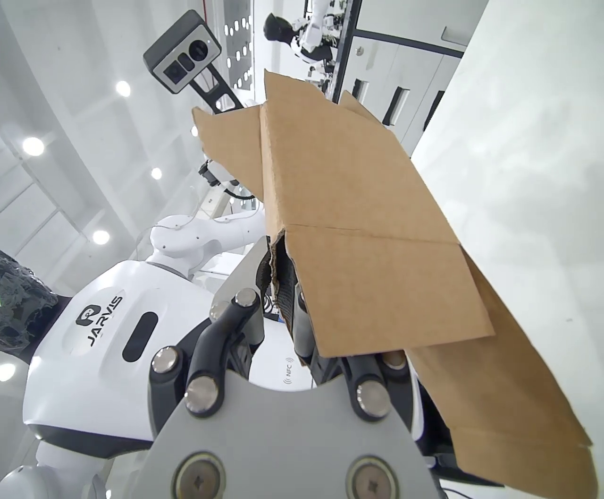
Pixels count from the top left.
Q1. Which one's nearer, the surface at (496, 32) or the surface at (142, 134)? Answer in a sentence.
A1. Of the surface at (496, 32) and the surface at (142, 134), nearest the camera position is the surface at (496, 32).

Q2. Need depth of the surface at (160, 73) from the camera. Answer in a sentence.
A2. The surface at (160, 73) is at a depth of 20.0 centimeters.

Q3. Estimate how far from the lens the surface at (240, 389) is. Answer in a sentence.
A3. From the lens, the surface at (240, 389) is about 6.1 centimeters away.

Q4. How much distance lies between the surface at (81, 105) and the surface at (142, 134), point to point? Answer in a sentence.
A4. The direct distance between the surface at (81, 105) and the surface at (142, 134) works out to 99.7 centimeters.

